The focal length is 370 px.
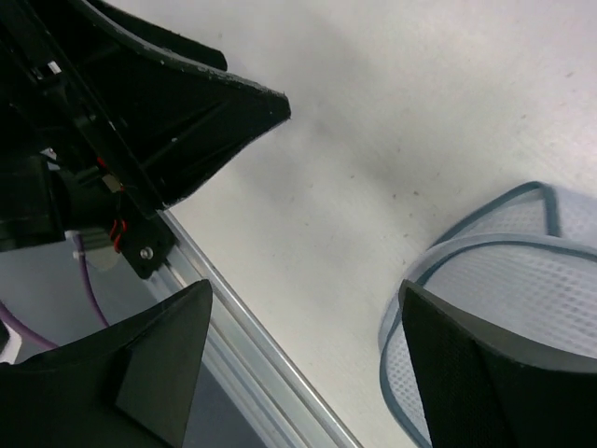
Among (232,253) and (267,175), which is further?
(232,253)

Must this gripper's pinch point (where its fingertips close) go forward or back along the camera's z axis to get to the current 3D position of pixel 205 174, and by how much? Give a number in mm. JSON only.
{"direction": "forward", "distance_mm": 23}

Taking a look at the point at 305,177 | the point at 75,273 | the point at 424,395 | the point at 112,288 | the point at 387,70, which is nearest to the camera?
the point at 424,395

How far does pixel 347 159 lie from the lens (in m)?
0.29

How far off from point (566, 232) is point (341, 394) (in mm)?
218

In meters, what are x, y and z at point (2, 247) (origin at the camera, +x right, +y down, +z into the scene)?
(-0.246, 0.014, 0.294)

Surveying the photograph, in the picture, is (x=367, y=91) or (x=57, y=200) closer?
(x=367, y=91)

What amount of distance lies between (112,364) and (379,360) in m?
0.26

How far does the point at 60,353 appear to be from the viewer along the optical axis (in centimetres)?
7.5

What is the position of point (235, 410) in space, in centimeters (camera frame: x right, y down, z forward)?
(-7.6, 19.5, 39.5)

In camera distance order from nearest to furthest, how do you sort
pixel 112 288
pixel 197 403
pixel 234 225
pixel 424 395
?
pixel 424 395 → pixel 234 225 → pixel 197 403 → pixel 112 288

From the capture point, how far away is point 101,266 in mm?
451

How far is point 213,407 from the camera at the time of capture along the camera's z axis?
1.367 feet

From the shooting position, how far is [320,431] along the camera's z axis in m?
0.34

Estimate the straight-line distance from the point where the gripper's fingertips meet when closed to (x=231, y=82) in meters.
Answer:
0.09

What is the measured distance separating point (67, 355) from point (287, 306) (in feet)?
0.89

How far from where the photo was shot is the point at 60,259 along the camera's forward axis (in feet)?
1.70

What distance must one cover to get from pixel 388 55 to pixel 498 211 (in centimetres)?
13.2

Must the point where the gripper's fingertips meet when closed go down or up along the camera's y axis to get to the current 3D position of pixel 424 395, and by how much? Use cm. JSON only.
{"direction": "down", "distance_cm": 3.5}

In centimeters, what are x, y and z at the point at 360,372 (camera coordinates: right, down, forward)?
(4.6, 12.2, 31.2)

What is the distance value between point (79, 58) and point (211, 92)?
4.9cm

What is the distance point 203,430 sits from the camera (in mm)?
432

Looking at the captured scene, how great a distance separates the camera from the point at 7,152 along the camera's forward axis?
15.4 cm

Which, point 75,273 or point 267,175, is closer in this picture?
point 267,175

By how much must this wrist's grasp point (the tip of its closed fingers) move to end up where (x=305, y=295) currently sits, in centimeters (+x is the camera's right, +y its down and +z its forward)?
(0.1, 4.0, 17.6)

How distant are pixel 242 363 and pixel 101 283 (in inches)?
9.12

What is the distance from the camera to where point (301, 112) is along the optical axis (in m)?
0.30
